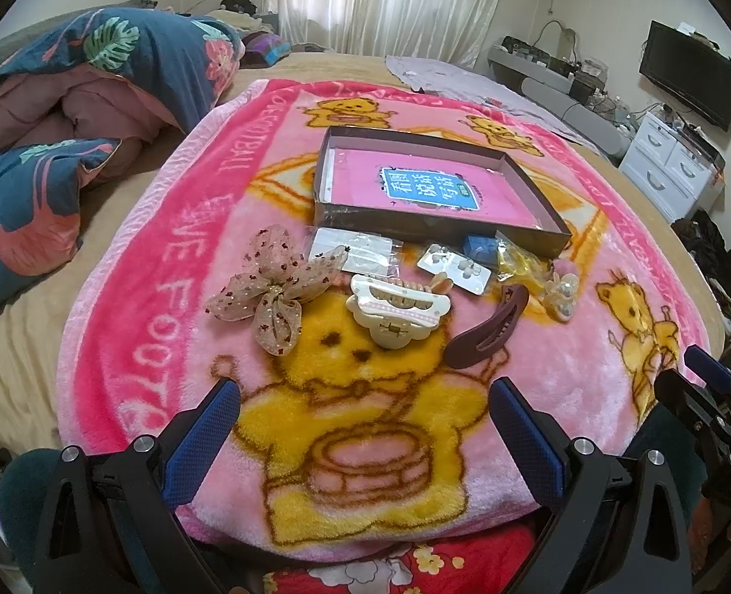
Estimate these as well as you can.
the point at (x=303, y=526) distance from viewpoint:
6.3 inches.
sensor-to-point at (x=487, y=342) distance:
8.5 inches.
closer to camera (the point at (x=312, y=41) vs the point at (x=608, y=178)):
The point at (x=608, y=178).
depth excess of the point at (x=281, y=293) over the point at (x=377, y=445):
1.3 inches.
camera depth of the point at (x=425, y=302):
8.8 inches.
